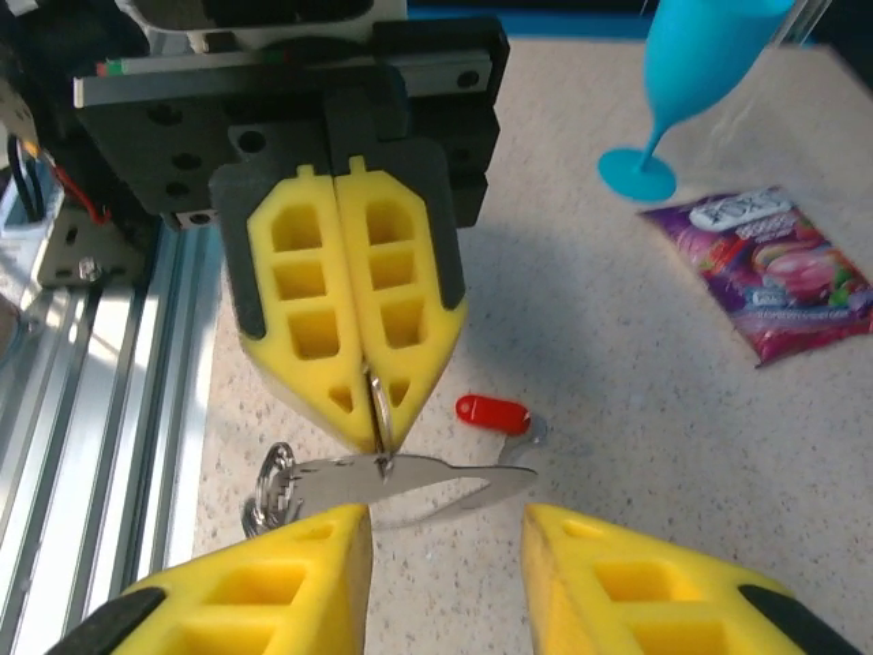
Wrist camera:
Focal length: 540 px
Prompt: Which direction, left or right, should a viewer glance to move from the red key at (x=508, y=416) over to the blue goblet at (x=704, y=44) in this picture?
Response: Right.

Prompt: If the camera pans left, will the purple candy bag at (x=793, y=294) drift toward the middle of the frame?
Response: No.

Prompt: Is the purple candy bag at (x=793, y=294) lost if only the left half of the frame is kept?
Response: Yes.

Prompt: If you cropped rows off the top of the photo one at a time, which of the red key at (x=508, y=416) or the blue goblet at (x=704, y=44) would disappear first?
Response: The blue goblet.

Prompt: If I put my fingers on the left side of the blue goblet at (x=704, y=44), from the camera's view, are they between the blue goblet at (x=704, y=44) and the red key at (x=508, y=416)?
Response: Yes.

